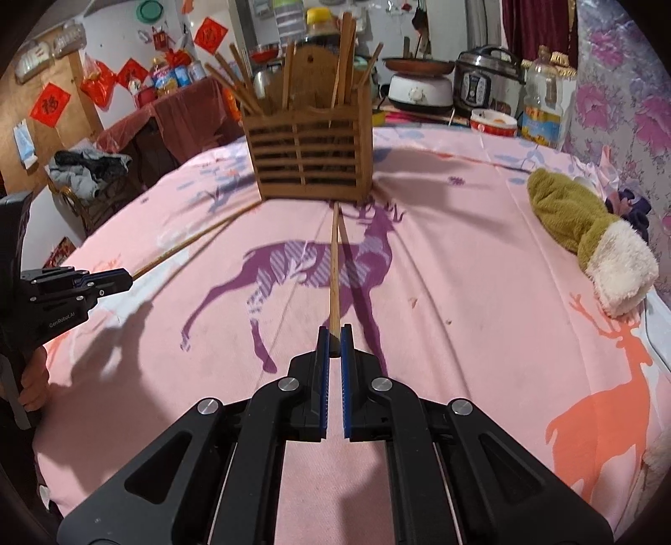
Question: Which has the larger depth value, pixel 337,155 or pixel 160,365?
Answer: pixel 337,155

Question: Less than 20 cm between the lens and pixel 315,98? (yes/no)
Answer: no

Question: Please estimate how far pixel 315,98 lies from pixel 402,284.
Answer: 24.9 cm

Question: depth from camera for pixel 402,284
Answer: 19.1 cm

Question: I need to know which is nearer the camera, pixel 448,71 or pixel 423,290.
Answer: pixel 423,290

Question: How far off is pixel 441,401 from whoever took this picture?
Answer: 12.4 cm

